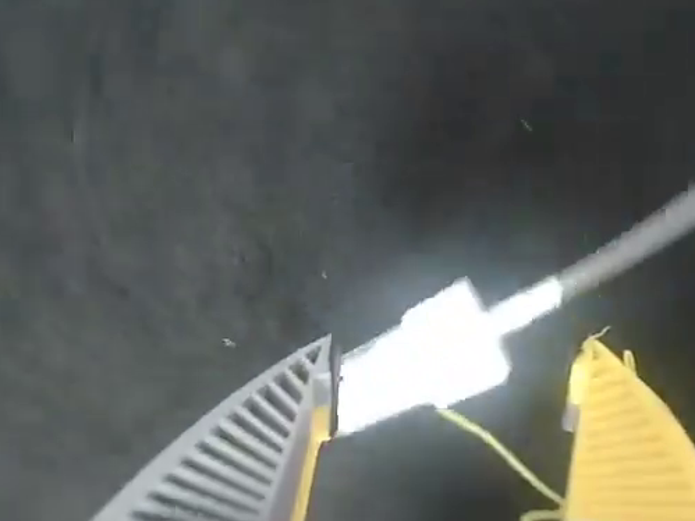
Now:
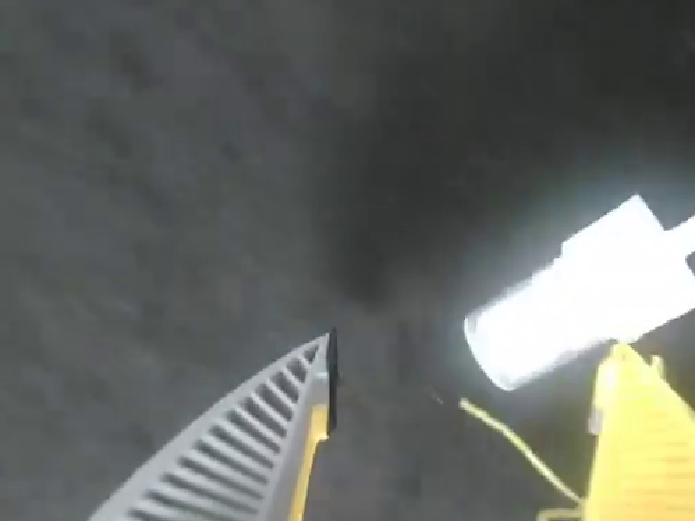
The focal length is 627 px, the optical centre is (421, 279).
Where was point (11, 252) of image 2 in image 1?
out of view
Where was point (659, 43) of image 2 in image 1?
[504, 122]
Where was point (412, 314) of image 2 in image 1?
[231, 272]
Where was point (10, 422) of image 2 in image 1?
out of view
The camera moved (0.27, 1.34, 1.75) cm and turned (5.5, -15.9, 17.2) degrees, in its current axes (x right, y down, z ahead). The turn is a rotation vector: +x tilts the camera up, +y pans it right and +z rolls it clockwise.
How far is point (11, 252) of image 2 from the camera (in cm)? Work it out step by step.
In image 1: out of view, so can't triangulate
Depth ≈ 17.6 cm
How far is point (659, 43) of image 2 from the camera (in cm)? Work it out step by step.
In image 1: (504, 122)
Lens distortion: small
Without the rotation = (504, 122) rotated by (-5.5, 15.9, -17.2) degrees = (641, 131)
Parallax in y = 131 - 43 = 88 px
Pixels from centre = 131 - 279 = -148 px
Depth = (focal length * move down - pixels from centre * move ahead) / parallax = (627 * 1.34 - (-148) * 1.75) / 88 = (840.18 - (-259)) / 88 = 1099.18 / 88 = 12.5 cm
